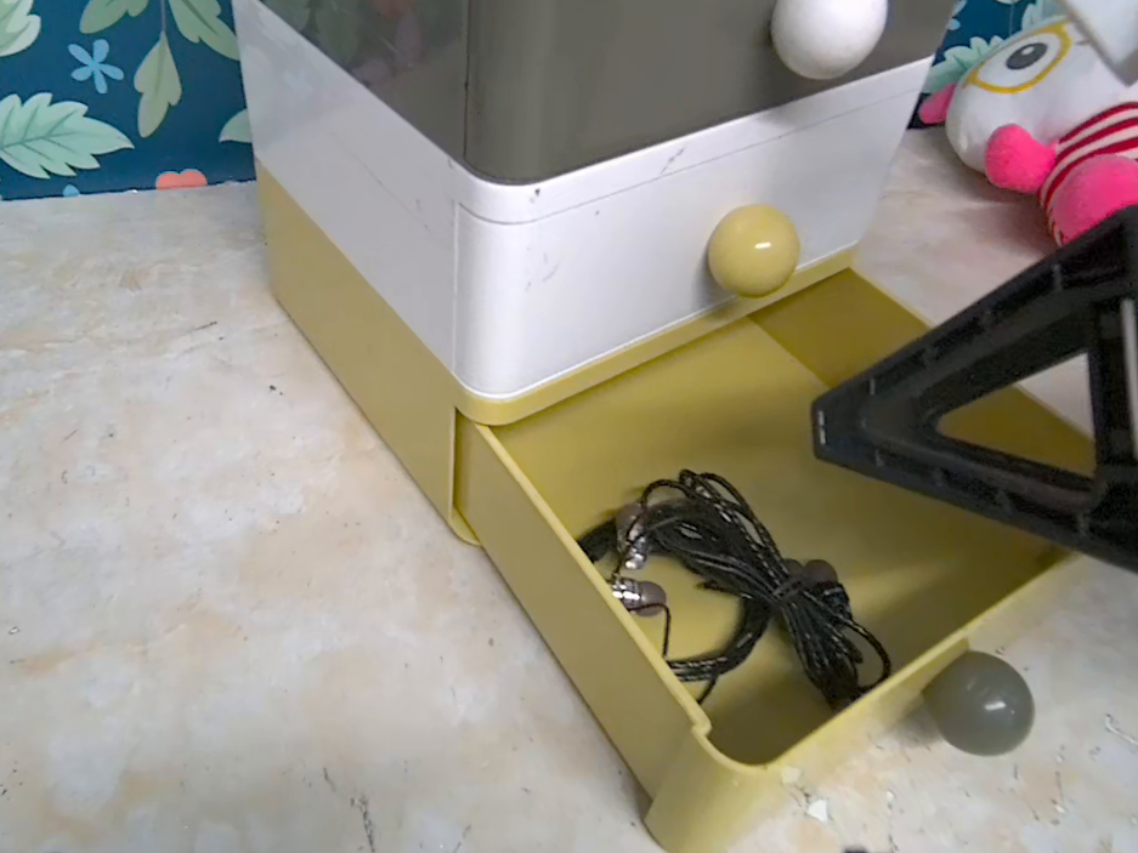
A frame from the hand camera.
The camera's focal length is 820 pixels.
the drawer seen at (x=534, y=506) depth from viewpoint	25.9 centimeters
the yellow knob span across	2.9 centimeters
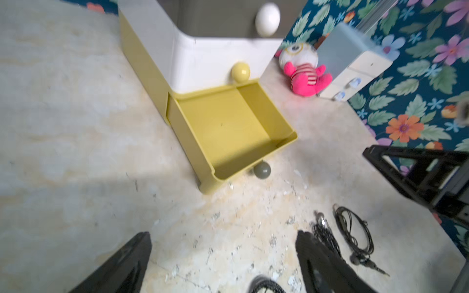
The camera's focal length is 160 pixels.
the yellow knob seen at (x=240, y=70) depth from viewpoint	23.9 centimeters
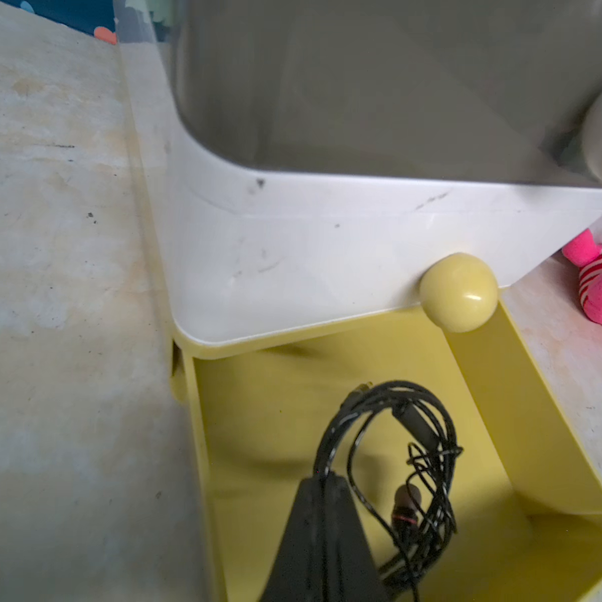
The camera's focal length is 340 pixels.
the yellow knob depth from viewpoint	12.0 centimeters
